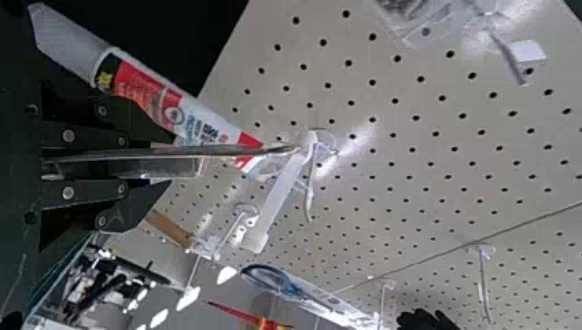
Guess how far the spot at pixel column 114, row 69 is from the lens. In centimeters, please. approximately 20.7 centimeters
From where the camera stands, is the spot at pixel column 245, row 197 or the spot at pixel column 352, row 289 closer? the spot at pixel column 245, row 197
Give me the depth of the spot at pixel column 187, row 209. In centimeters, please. approximately 47.9 centimeters
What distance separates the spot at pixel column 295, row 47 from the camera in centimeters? approximately 26.0 centimeters
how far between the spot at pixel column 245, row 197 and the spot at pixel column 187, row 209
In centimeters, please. approximately 11.7 centimeters
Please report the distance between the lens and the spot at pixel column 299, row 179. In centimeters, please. approximately 37.4 centimeters
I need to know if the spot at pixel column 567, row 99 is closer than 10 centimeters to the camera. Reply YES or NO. NO
